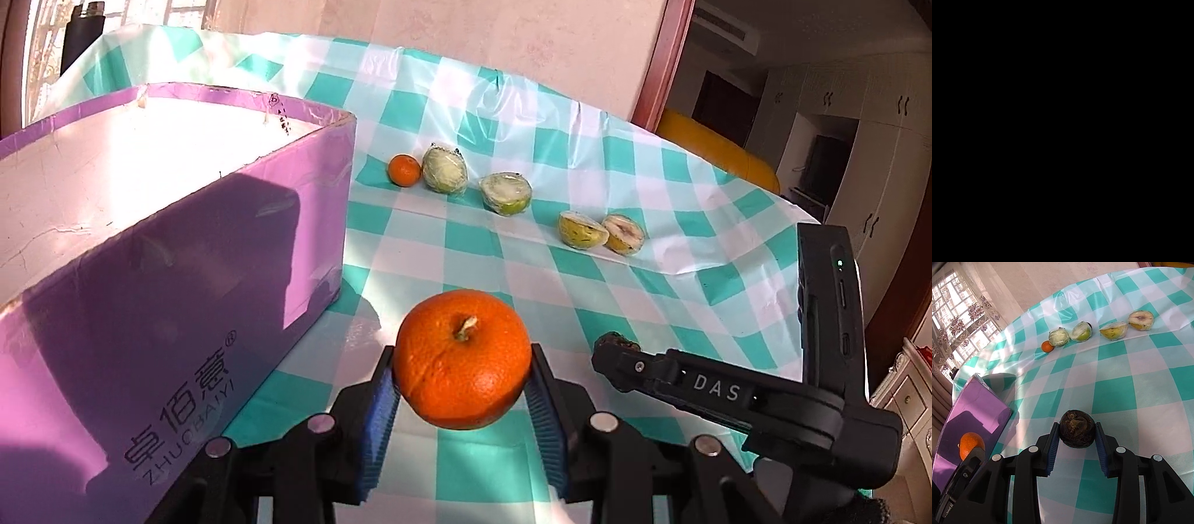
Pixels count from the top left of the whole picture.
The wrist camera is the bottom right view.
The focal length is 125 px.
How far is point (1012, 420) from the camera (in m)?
0.232
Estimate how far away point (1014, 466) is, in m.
0.065
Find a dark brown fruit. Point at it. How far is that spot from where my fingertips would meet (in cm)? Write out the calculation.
Where the fingertips would meet: pixel (1077, 430), depth ≈ 12.9 cm
Dark brown fruit: pixel (1077, 431), depth ≈ 10.7 cm
Ahead = object depth − fingertip depth = 10.7 − 12.9 = -2.2 cm
Right of the fingertips ≈ 0.0 cm
Down from the fingertips ≈ -0.5 cm
Total distance = √(ahead² + right² + down²) = √((-2.2)² + 0.0² + (-0.5)²) = 2.3 cm
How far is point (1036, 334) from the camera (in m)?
0.404
